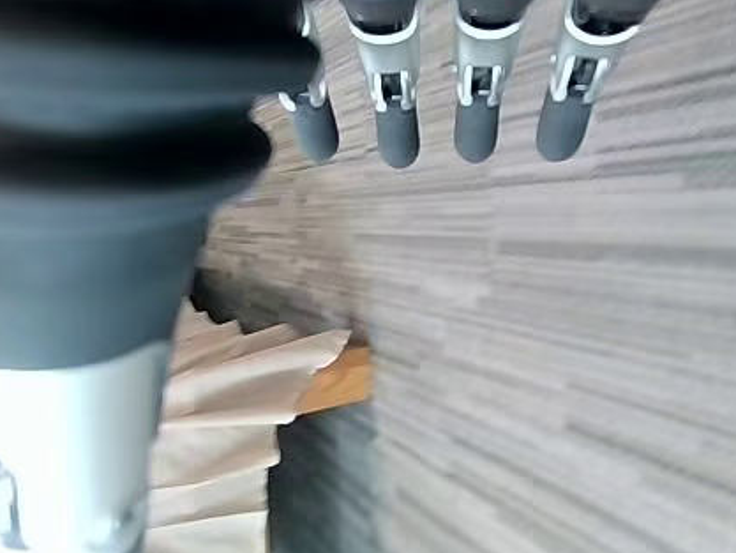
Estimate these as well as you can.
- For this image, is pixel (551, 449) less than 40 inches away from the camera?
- Yes
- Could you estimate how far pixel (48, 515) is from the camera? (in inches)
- Around 4.6 inches.
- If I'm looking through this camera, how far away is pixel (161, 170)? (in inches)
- Its depth is about 2.6 inches.
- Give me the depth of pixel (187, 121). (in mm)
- Its depth is about 67 millimetres.
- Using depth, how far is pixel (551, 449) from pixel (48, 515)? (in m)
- About 0.851 metres.
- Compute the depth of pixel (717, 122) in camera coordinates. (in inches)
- Roughly 23.2 inches.
